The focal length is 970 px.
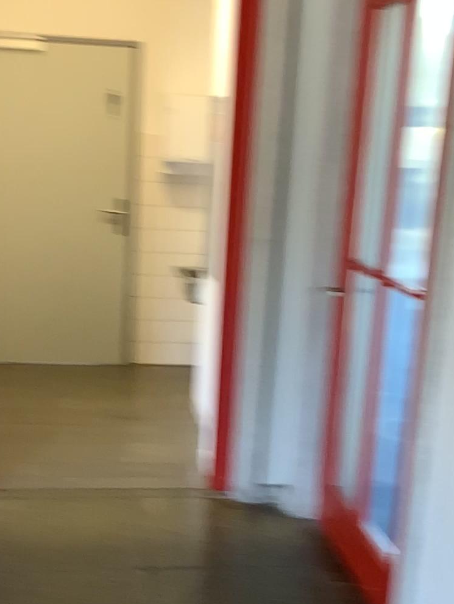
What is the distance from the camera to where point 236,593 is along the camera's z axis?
3269 mm

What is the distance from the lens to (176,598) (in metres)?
3.20

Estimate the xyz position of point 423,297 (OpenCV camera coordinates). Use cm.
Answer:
(58, -1, 289)

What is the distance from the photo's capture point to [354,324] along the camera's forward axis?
3.58 metres

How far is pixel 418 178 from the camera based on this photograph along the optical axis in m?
3.08

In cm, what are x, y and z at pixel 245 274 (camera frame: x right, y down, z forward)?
(8, -11, 406)

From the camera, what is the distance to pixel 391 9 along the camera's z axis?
10.8ft

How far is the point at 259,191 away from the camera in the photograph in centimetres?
398

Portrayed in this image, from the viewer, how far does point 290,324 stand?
13.1 feet

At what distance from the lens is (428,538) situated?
8.66 feet

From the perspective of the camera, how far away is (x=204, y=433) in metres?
4.58
